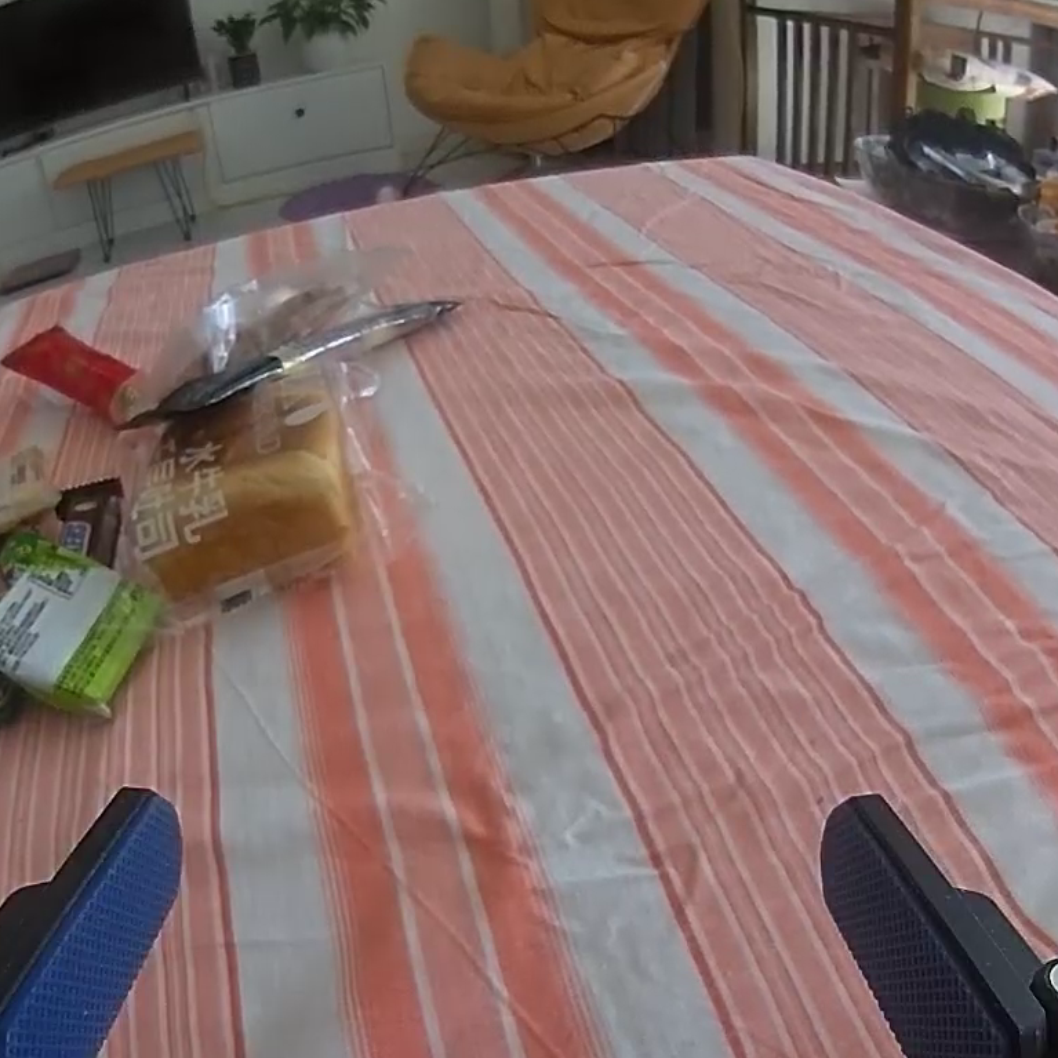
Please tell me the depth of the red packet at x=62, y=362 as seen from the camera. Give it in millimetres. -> 413 mm
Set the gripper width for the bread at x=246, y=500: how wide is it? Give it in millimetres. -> 75 mm
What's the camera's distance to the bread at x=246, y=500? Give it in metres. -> 0.267 m
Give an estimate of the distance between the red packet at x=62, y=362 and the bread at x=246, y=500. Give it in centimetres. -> 23.1 cm
